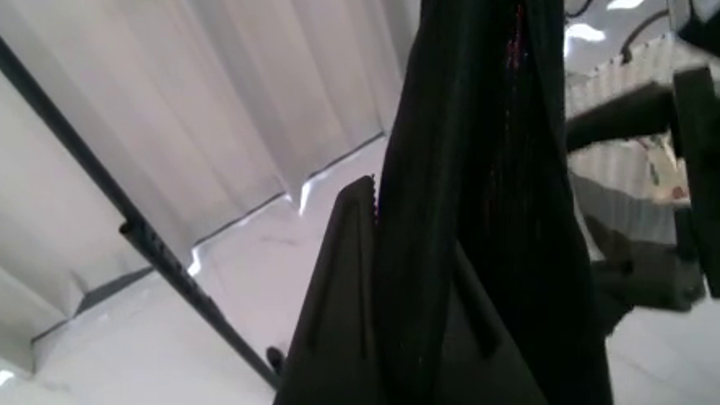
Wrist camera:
Say the depth of pixel (x=688, y=394). Answer in feet. Format: JSON Answer: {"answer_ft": 3.5}
What's the depth of pixel (x=301, y=95) in this frame? Answer in feet. Format: JSON Answer: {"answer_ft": 5.1}
Please report the distance between the lens and pixel (x=127, y=171). Answer in feet. Format: JSON Answer: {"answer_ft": 4.5}
How do pixel (x=207, y=394) and pixel (x=257, y=166) compare, which is closer to the camera? Format: JSON Answer: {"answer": "pixel (x=207, y=394)"}
I want to know how far pixel (x=171, y=184) is from the camera. Answer in feet. Format: JSON Answer: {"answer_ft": 4.9}
